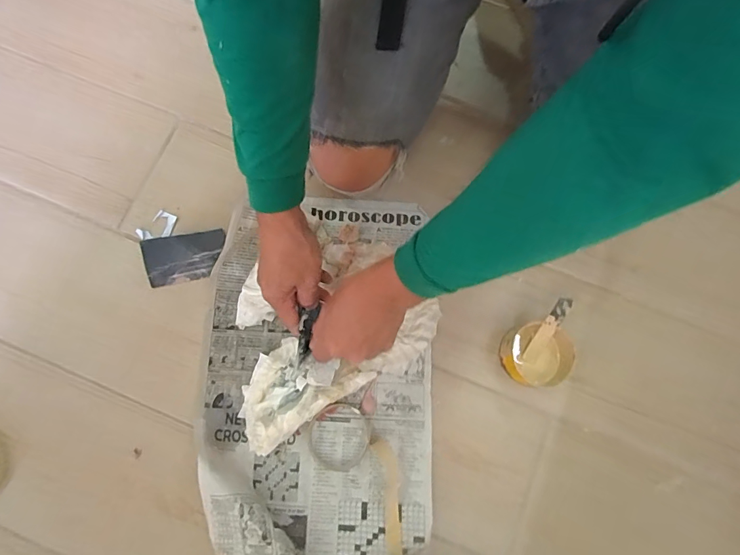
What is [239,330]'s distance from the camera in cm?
57.6

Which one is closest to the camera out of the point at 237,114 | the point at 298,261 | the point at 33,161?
the point at 237,114

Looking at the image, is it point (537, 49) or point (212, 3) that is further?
point (537, 49)

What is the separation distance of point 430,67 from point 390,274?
0.844 ft

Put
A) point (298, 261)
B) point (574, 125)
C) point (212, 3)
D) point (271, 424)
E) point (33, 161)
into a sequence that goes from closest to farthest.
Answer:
point (574, 125) < point (212, 3) < point (298, 261) < point (271, 424) < point (33, 161)

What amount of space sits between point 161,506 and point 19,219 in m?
0.447

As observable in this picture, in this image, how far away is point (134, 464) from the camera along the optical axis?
0.530 meters

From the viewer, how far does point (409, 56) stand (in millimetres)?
467

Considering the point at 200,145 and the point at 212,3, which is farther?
the point at 200,145

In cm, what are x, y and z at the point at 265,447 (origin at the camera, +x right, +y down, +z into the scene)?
(-13.3, 21.3, 52.9)

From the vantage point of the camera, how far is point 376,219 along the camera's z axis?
0.633 m

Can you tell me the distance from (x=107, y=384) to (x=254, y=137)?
0.408 m

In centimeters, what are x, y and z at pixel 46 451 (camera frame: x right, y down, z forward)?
(-42.5, 22.8, 52.6)

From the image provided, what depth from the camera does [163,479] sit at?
1.755 feet

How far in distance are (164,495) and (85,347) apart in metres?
0.227

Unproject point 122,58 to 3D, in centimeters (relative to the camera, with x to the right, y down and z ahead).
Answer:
(-39.3, -34.7, 64.5)

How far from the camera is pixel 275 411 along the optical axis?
537mm

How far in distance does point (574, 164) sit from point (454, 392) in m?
0.396

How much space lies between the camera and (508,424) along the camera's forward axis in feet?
1.976

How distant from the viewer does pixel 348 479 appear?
560 millimetres

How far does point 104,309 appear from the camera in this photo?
566 mm

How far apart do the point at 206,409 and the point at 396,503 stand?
27.4 cm

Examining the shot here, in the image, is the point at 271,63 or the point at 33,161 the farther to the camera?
the point at 33,161
